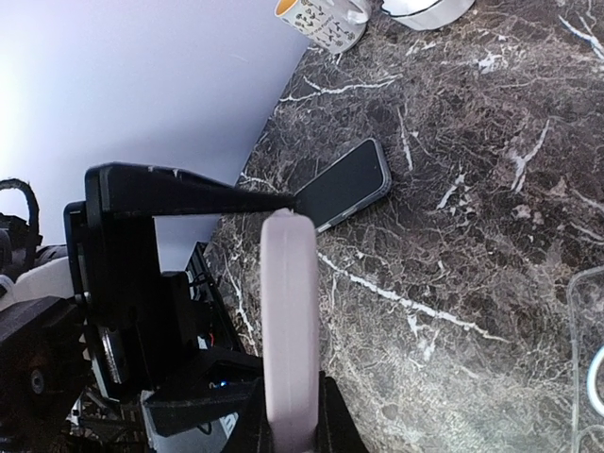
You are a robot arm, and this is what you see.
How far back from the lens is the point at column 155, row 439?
631mm
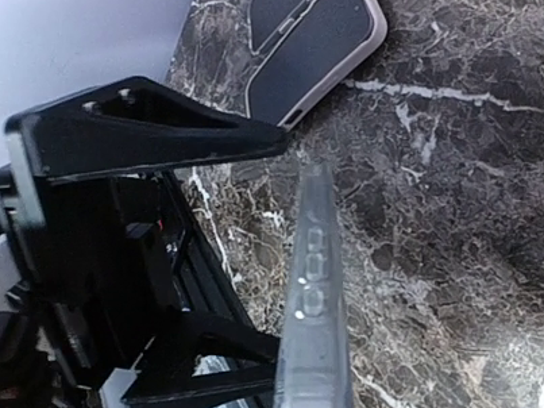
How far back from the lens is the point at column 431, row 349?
218mm
